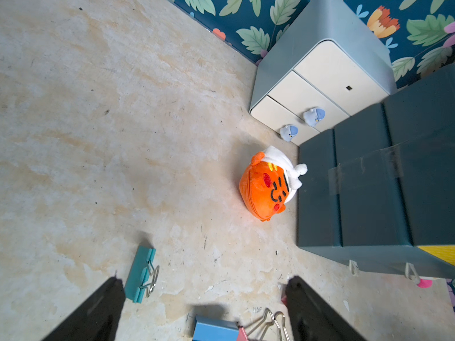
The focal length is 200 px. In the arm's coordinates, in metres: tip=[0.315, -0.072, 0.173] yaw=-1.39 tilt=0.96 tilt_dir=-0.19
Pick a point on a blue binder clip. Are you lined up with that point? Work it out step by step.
Blue binder clip: pixel (142, 269)
Going straight down, the gripper lands at: (150, 273)
Offset right in the picture ≈ -0.008 m
Offset up in the picture ≈ 0.004 m
Picture right, in the arm's axes = (cos(yaw), sin(yaw)) = (cos(-1.39), sin(-1.39)) = (0.180, -0.984)
Picture up, in the arm's axes = (-sin(yaw), cos(yaw)) = (0.984, 0.180)
Move = offset right · picture right + offset up · picture up = -0.008 · (0.180, -0.984) + 0.004 · (0.984, 0.180) = (0.002, 0.009) m
Goal = tip + move = (0.315, -0.072) + (0.002, 0.009) = (0.317, -0.063) m
Length of the move = √(0.002² + 0.009²) = 0.009 m
Lined up (within 0.02 m)? 0.009 < 0.02, so yes
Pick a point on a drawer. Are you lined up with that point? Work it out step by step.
Drawer: pixel (326, 67)
Going straight down, the gripper lands at: (150, 273)
Offset right in the picture ≈ 0.194 m
Offset up in the picture ≈ 0.250 m
Picture right, in the arm's axes = (cos(yaw), sin(yaw)) = (cos(-1.39), sin(-1.39)) = (0.180, -0.984)
Picture up, in the arm's axes = (-sin(yaw), cos(yaw)) = (0.984, 0.180)
Move = offset right · picture right + offset up · picture up = 0.194 · (0.180, -0.984) + 0.250 · (0.984, 0.180) = (0.281, -0.146) m
Goal = tip + move = (0.315, -0.072) + (0.281, -0.146) = (0.596, -0.218) m
Length of the move = √(0.281² + (-0.146)²) = 0.317 m
Lined up (within 0.02 m)? 0.317 ≥ 0.02, so no
